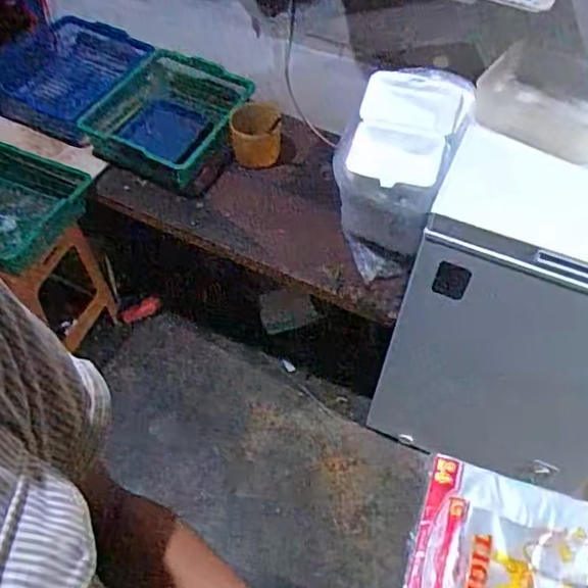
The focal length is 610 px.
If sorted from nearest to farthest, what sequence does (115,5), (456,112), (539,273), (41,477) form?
1. (41,477)
2. (539,273)
3. (456,112)
4. (115,5)

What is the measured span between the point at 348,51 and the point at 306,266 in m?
0.557

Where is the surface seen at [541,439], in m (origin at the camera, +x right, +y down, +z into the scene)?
(0.593, 0.348, 1.465)

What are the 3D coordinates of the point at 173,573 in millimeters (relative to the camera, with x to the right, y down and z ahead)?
(-84, 195, 427)

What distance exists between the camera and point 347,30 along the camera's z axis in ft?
4.756

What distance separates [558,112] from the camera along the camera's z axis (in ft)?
3.937

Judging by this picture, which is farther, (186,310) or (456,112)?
(186,310)

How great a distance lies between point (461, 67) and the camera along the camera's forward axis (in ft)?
4.700

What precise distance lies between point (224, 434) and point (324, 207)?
69.6 centimetres

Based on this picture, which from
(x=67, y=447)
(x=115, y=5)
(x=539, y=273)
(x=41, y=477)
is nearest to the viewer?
(x=41, y=477)

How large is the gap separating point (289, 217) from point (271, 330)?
0.407m

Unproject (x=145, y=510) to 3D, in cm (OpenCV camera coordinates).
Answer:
(-11.0, 16.1, 45.3)

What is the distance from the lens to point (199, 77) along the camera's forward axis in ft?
5.596

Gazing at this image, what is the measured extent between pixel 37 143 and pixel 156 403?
780mm

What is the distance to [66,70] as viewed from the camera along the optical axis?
1.624 m

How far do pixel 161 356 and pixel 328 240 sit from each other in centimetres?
66.0

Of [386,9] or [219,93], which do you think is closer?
[386,9]

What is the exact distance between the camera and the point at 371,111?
1294mm

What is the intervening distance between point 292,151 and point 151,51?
51.8 centimetres

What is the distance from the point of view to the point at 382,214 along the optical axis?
4.189 feet

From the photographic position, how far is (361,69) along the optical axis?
5.111 feet

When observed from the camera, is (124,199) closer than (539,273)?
No

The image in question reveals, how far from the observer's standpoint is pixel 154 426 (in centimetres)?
174.3
